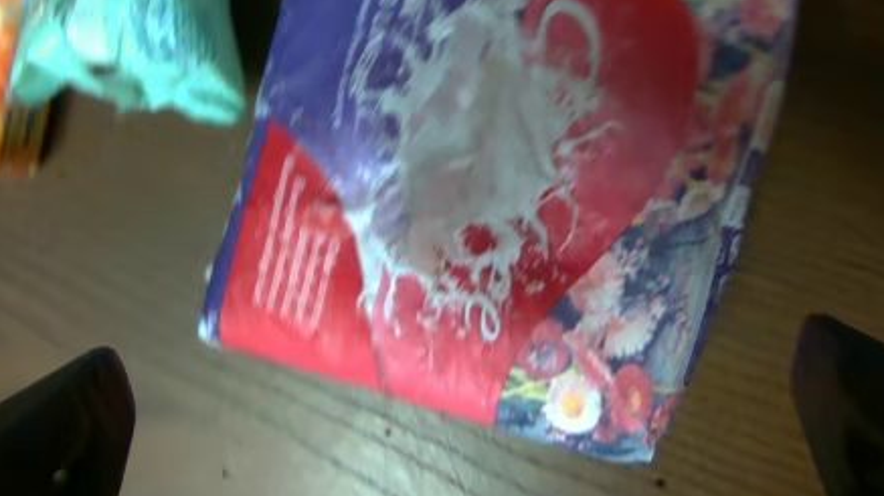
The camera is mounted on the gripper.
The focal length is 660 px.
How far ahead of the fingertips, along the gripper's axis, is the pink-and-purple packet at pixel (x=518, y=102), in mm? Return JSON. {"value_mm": 69}
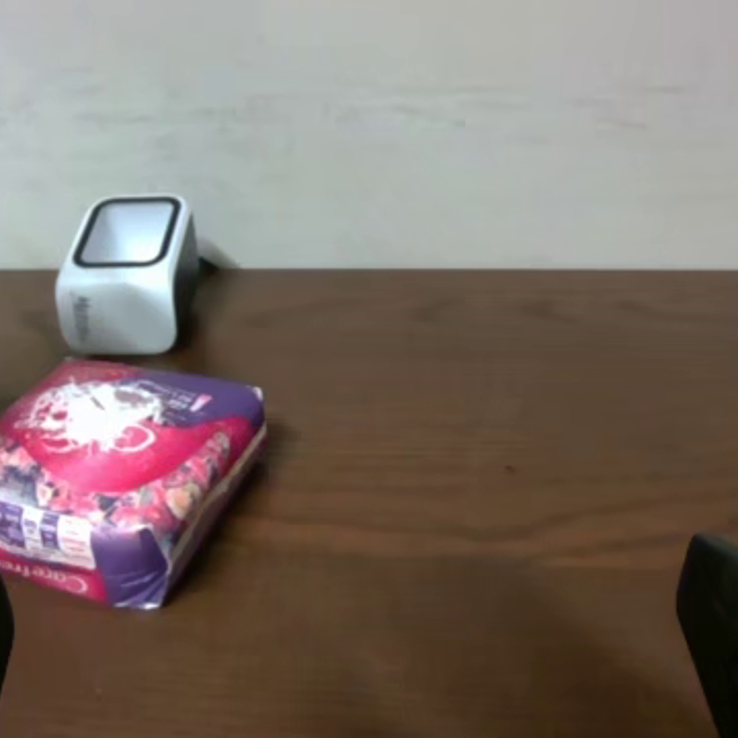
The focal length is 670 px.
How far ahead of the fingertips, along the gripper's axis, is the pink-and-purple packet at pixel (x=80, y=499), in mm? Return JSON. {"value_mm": 160}
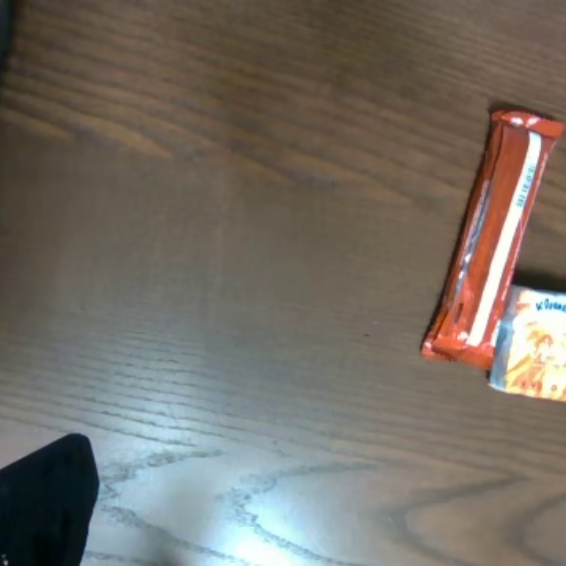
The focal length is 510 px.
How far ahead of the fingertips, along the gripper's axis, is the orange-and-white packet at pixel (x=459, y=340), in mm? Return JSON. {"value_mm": 227}
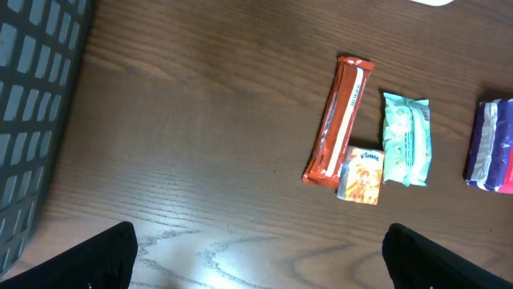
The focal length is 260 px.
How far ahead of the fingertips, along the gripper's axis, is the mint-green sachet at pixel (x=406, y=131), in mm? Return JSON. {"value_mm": 246}
